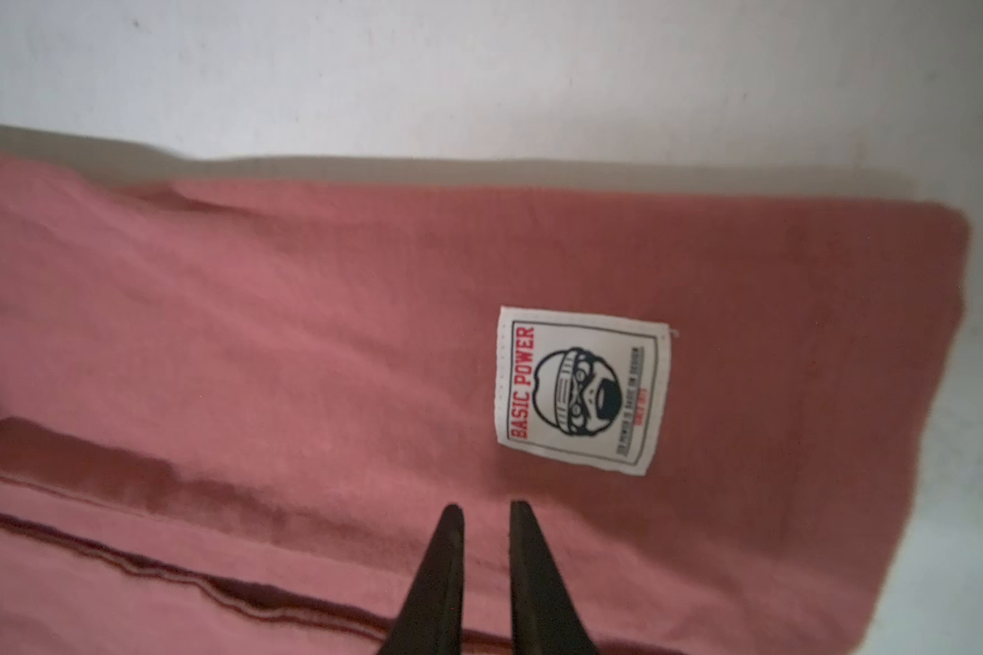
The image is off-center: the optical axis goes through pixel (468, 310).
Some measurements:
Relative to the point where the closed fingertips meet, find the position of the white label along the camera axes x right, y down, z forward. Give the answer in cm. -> (2.5, -3.7, -0.1)
